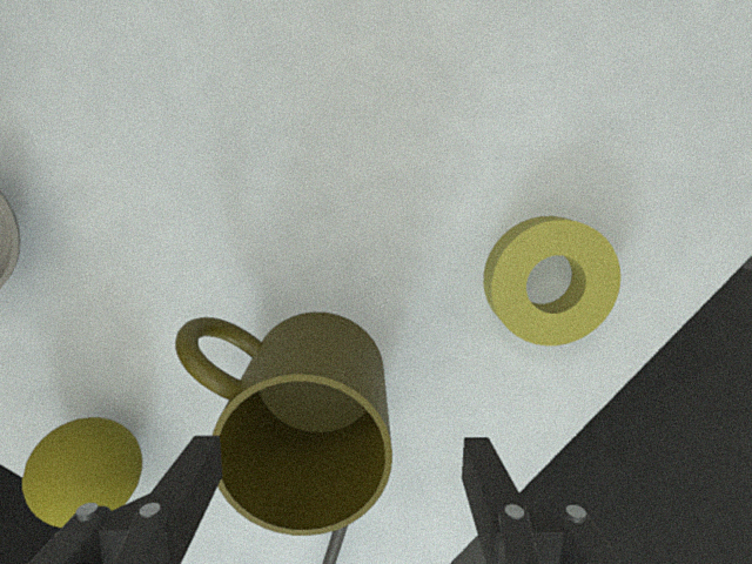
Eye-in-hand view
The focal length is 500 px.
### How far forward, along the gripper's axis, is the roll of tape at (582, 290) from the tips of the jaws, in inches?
4.5 inches.

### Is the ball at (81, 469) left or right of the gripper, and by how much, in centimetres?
13.6 centimetres to the left.

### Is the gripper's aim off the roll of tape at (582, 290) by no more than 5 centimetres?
No.

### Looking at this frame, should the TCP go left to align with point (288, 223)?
Yes.

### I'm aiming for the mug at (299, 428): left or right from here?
Left.

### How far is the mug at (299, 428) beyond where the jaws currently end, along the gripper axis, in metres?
0.126 metres.

